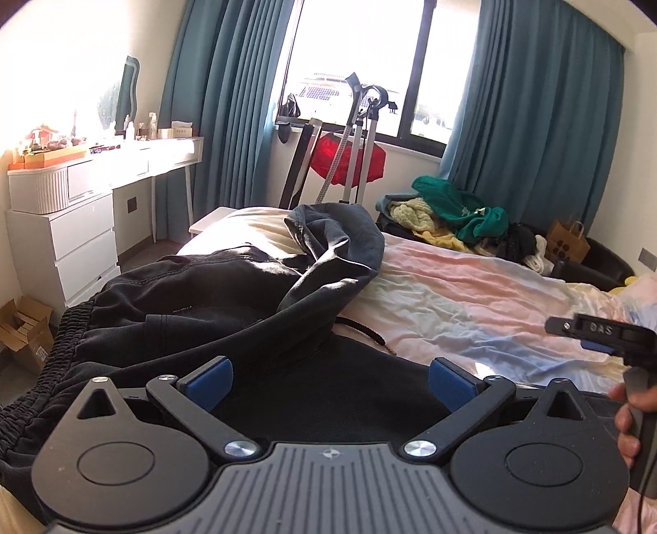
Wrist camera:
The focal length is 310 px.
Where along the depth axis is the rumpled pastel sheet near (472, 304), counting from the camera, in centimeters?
60.9 centimeters, roughly.
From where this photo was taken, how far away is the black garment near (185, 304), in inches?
The black garment near (185, 304) sits about 14.4 inches away.
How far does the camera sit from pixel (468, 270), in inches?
It's about 28.0 inches away.
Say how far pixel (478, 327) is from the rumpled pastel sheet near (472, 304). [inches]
Roughly 3.6 inches.
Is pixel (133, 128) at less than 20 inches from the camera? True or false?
false
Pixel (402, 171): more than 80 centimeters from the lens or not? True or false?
true
